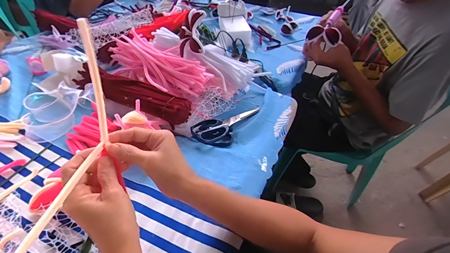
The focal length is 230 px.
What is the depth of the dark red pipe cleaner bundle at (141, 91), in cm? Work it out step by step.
Edge pixels: (77, 70), (187, 119)
Physical span across the line of sight ≈ 26.8 cm
Span in the image = √((187 - 77)² + (119 - 70)²) = 120 px
Distance from the camera = focal length × physical span / span in the image = 230 × 26.8 / 120 = 51.4 cm
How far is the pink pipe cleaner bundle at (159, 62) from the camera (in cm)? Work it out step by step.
Edge pixels: (113, 39), (213, 76)
Physical span across the line of sight ≈ 27.1 cm
Span in the image = √((213 - 113)² + (76 - 39)²) = 107 px
Distance from the camera = focal length × physical span / span in the image = 230 × 27.1 / 107 = 58.3 cm
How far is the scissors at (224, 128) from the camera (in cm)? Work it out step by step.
Edge pixels: (190, 128), (258, 112)
Physical span across the line of sight ≈ 15.7 cm
Span in the image = √((258 - 190)² + (128 - 112)²) = 70 px
Distance from the camera = focal length × physical span / span in the image = 230 × 15.7 / 70 = 51.6 cm
